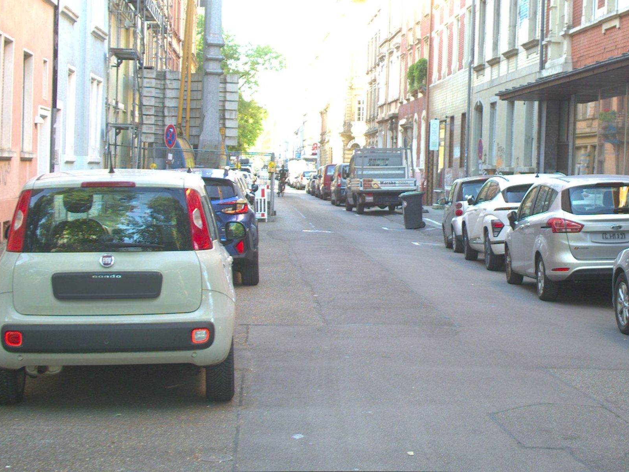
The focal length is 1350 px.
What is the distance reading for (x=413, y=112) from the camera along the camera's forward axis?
71.0 m

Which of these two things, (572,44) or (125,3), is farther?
(125,3)

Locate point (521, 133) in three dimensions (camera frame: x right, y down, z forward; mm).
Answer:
(6323, -3113, 41068)

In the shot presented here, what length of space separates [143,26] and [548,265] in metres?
28.7

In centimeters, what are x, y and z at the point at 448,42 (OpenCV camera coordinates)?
(584, -837, 5859)

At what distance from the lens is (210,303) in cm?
853

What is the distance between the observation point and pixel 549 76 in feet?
117

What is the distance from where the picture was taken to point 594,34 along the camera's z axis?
31.7 metres

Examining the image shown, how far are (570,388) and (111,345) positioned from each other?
360 cm

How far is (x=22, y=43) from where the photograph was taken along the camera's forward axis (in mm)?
23343

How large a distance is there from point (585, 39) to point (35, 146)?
1384cm

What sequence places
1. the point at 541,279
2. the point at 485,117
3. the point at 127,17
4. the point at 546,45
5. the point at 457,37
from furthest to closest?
1. the point at 457,37
2. the point at 485,117
3. the point at 127,17
4. the point at 546,45
5. the point at 541,279

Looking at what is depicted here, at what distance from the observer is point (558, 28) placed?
35.8 meters

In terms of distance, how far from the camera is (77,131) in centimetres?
3111

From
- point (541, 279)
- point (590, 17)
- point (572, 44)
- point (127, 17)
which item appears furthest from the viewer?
point (127, 17)

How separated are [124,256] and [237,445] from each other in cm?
149

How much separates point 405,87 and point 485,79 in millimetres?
28181

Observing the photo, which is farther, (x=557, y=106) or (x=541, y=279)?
(x=557, y=106)

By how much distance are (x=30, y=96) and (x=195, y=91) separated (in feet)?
59.9

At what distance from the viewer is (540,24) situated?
38.1 metres

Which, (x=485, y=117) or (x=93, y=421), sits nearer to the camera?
(x=93, y=421)

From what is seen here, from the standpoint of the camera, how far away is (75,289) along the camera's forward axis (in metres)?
8.46

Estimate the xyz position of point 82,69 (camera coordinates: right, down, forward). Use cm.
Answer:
(-540, -385, 3150)
